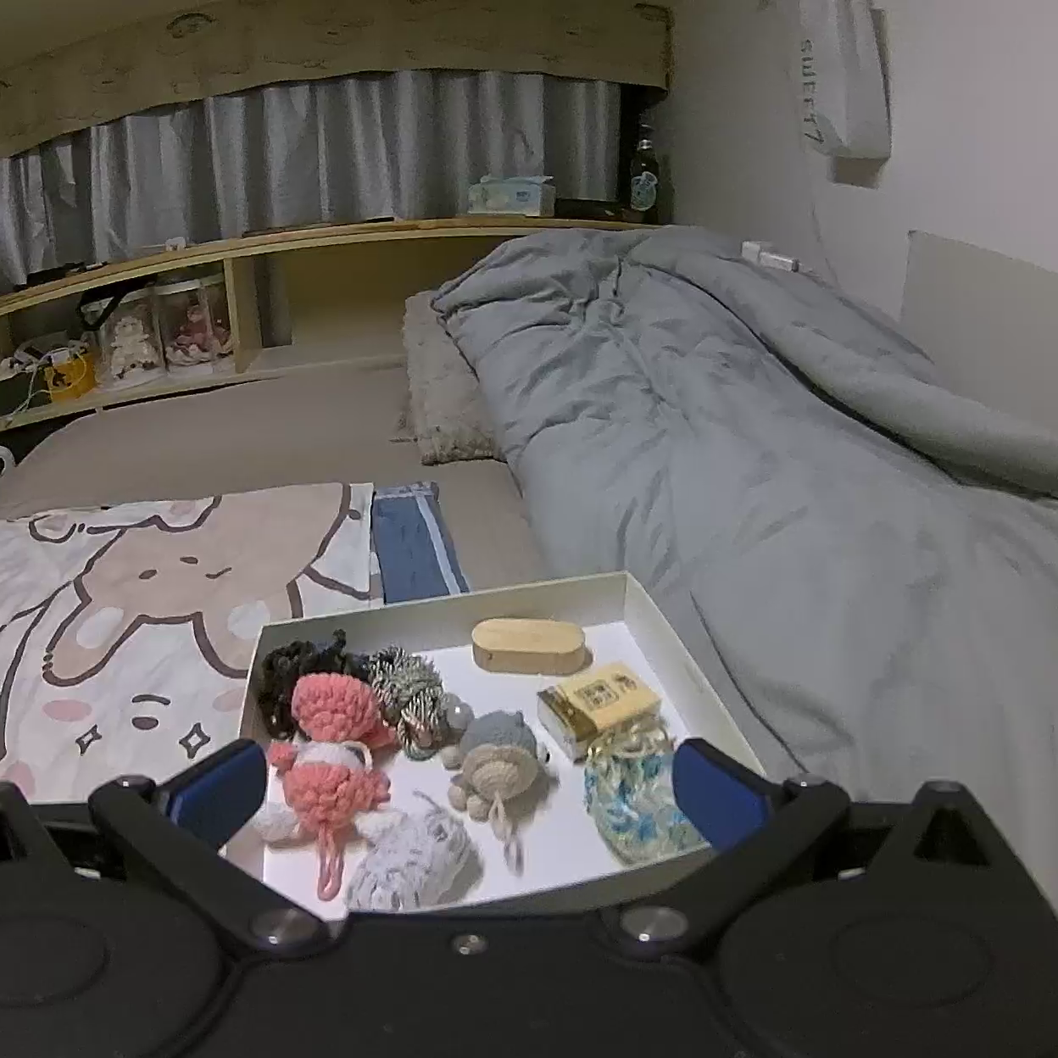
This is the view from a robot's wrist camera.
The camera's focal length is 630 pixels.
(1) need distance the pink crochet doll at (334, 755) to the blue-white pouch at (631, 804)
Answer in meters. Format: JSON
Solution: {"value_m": 0.183}
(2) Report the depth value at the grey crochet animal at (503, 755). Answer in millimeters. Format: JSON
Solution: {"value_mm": 372}
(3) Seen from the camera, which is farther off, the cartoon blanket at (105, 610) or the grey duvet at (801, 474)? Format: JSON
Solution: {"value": "cartoon blanket"}
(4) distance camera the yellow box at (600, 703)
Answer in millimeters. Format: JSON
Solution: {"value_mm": 429}
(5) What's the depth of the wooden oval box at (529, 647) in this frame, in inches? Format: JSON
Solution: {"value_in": 19.5}
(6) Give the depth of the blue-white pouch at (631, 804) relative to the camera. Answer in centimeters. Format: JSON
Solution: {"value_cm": 34.4}
